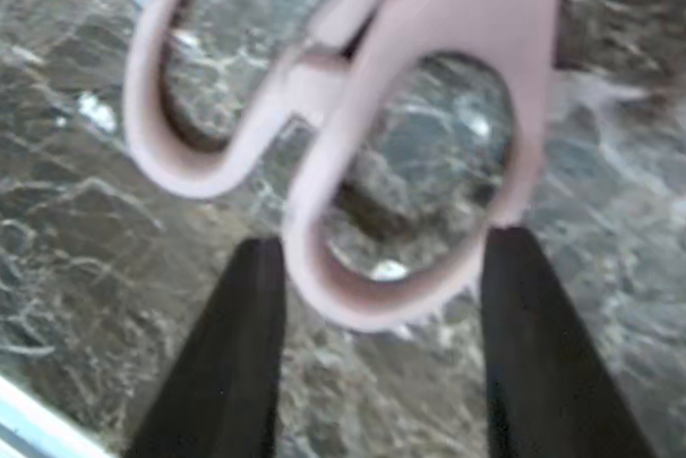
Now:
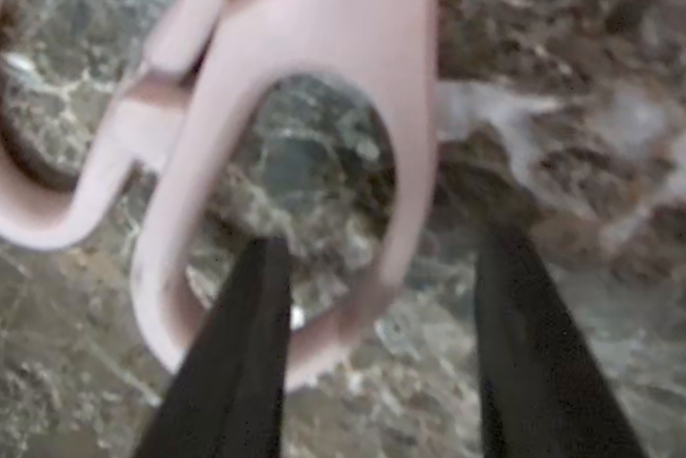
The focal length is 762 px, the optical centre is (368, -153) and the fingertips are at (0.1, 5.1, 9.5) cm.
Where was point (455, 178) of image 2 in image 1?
[551, 155]
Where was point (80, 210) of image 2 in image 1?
[232, 165]
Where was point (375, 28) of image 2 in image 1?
[511, 19]
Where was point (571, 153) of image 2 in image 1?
[652, 136]
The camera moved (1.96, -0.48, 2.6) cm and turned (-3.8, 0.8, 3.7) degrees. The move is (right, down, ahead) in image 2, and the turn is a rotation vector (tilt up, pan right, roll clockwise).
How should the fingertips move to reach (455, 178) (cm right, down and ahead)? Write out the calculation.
In image 1: (551, 155)
Lens distortion: small
Corrected for the turn = (551, 155) rotated by (3.8, -0.8, -3.7) degrees = (553, 85)
Shift in x = 553 - 455 = 98 px
Pixels from centre = 553 - 368 = 185 px
Depth = (focal length · move right - pixels from centre · move ahead) / shift = (762 · 1.96 - 185 · 2.6) / 98 = (1493.52 - 481) / 98 = 1012.52 / 98 = 10.3 cm
Right of the camera ≈ 1.2 cm
Down from the camera ≈ 4.2 cm
From the fingertips = (right, down, depth) - fingertips = (1.2, 4.2, 10.3) - (0.1, 5.1, 9.5) = (1.1, -0.9, 0.8) cm
If I closed now, would that point be between the fingertips? maybe
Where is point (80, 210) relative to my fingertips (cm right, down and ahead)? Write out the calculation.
In image 1: (232, 165)
Lens distortion: small
Corrected for the turn = (232, 165) rotated by (3.8, -0.8, -3.7) degrees = (243, 116)
Shift in x = 243 - 80 = 163 px
Pixels from centre = 243 - 368 = -125 px
Depth = (focal length · move right - pixels from centre · move ahead) / shift = (762 · 1.96 - (-125) · 2.6) / 163 = (1493.52 - (-325)) / 163 = 1818.52 / 163 = 11.2 cm
Right of the camera ≈ -4.2 cm
Down from the camera ≈ 5.0 cm
From the fingertips = (right, down, depth) - fingertips = (-4.2, 5.0, 11.2) - (0.1, 5.1, 9.5) = (-4.3, -0.1, 1.7) cm
If I closed now, would that point be between the fingertips? no
